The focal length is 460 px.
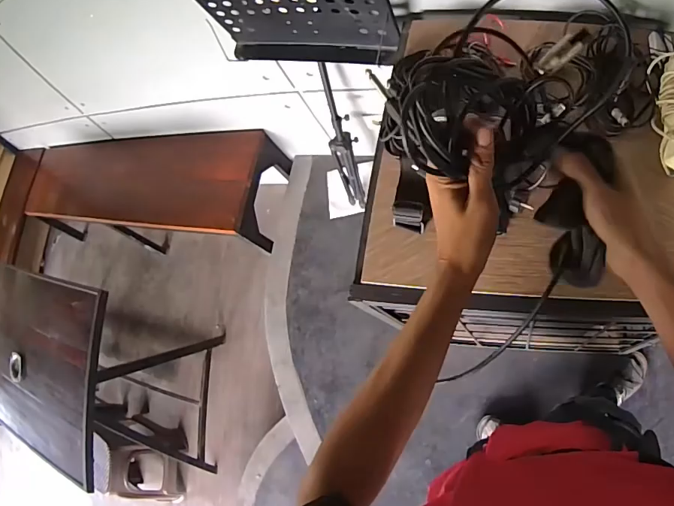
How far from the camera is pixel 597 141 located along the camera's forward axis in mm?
325

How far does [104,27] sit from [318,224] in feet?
3.446

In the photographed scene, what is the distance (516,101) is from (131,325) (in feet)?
7.438

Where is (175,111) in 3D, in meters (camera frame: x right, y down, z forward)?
(-0.677, -0.530, 1.719)

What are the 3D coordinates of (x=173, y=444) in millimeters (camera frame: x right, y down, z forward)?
(-763, 808, 1806)

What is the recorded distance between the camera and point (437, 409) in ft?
4.389

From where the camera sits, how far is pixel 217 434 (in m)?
1.870

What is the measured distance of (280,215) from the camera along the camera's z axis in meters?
1.810

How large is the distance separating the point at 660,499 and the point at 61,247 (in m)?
2.836

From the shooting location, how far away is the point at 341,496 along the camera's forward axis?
340 mm

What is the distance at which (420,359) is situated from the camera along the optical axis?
1.221 ft

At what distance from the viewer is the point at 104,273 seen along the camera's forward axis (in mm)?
2301

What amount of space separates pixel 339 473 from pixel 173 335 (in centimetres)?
195.4

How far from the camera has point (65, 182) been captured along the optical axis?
6.806 feet

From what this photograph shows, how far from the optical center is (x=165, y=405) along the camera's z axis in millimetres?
2061

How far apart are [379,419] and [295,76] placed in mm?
1182

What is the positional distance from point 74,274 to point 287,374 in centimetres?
141.9

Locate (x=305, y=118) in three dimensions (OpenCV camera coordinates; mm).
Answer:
(-123, -451, 1542)
